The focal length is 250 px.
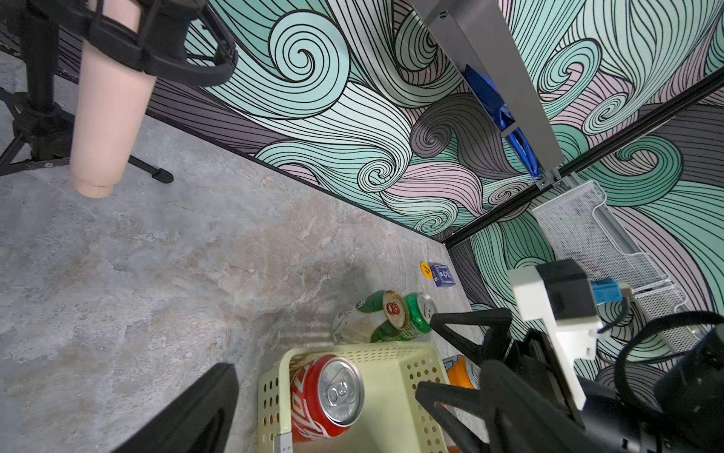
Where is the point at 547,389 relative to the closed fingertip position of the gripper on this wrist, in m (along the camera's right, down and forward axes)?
(0.142, 0.060, 0.093)

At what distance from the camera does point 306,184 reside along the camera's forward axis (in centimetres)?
59.3

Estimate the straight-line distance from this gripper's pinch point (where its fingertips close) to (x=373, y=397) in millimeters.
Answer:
356

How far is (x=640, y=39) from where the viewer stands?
0.485m

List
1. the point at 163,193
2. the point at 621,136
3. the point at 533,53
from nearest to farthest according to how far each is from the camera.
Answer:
the point at 163,193, the point at 533,53, the point at 621,136

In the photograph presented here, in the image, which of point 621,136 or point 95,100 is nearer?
point 95,100

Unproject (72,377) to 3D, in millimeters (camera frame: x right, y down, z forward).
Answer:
(-238, 114, 210)

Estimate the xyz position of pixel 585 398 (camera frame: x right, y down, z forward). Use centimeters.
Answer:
(17.8, 12.2, 19.6)

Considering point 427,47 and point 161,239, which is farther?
point 427,47

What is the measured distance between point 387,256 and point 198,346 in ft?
1.439

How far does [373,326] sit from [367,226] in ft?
1.035

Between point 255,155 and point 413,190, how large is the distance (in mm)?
421

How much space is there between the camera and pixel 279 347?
33.8 cm

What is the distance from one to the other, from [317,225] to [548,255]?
0.705 meters

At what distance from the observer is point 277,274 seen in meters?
0.392

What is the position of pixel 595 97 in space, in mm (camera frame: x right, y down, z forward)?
(541, -285, 573)

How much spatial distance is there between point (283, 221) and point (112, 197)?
22.2 cm

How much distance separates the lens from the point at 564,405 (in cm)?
18.1

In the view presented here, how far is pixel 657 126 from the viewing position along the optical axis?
0.636 metres

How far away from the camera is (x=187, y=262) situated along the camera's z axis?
313mm

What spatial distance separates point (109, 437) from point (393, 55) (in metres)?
0.557

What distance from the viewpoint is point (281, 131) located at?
488 mm

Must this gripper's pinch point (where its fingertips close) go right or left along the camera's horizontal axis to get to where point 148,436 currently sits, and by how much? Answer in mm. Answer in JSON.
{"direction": "left", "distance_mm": 51}

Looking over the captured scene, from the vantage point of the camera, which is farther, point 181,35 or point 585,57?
point 585,57

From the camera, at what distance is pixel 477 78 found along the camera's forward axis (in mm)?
323

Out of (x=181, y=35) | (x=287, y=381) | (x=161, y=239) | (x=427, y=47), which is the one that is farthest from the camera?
(x=427, y=47)

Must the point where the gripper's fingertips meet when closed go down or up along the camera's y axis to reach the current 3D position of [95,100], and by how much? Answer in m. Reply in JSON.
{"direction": "up", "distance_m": 0.127}
